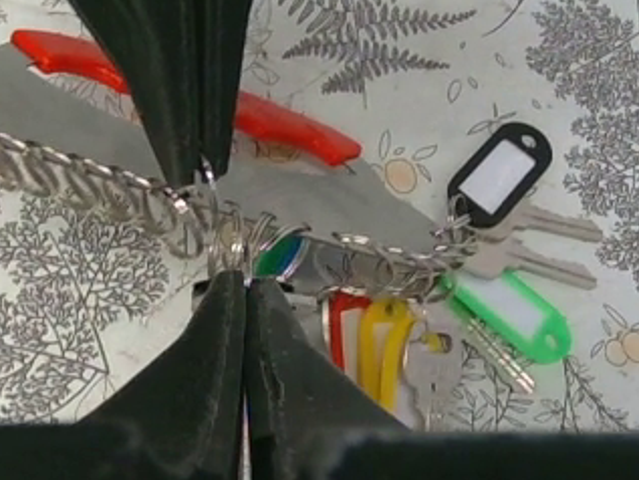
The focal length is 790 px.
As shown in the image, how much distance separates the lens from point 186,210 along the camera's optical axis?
189mm

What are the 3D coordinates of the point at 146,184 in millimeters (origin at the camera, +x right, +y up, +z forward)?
(-41, 13, 184)

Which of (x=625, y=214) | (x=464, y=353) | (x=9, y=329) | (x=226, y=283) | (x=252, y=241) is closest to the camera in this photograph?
(x=226, y=283)

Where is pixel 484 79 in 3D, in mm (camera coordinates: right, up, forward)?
(60, 59, 292)

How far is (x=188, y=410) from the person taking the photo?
8.4cm

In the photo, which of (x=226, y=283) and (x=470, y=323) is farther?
(x=470, y=323)

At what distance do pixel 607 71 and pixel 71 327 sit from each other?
0.214 m

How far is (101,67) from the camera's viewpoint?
0.223 metres

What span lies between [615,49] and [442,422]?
0.159 m

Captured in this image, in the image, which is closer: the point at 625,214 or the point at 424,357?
the point at 424,357

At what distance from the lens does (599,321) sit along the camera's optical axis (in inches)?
10.55

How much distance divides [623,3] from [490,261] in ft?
0.417

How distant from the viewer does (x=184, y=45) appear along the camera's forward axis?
154 mm

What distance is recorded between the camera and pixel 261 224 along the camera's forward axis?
193 millimetres

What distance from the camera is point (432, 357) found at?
0.250m

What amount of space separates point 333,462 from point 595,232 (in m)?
0.259

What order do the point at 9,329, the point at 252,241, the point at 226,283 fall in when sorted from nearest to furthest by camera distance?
1. the point at 226,283
2. the point at 252,241
3. the point at 9,329

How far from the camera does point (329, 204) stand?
0.218 metres

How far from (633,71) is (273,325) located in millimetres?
239

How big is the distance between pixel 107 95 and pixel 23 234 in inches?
2.12

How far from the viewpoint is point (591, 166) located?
0.287 metres

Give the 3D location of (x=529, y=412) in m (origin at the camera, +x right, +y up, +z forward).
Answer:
(0.064, -0.053, 0.254)

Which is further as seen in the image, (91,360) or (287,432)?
(91,360)
